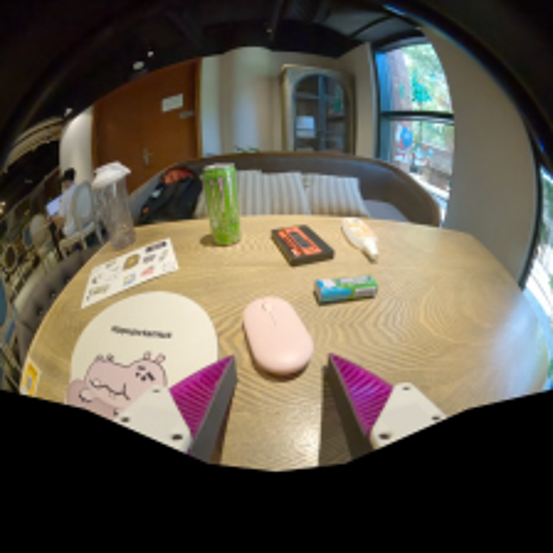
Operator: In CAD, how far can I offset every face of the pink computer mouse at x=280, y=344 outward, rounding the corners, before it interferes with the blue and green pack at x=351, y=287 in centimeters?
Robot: 3.8
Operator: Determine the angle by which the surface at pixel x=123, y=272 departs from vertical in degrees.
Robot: 89
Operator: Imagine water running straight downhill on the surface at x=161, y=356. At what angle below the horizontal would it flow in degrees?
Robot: 0
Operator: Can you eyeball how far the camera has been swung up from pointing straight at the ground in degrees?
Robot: 53
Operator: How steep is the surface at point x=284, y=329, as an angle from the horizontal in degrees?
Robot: 4
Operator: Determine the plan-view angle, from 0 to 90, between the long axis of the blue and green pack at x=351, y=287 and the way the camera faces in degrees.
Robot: 88
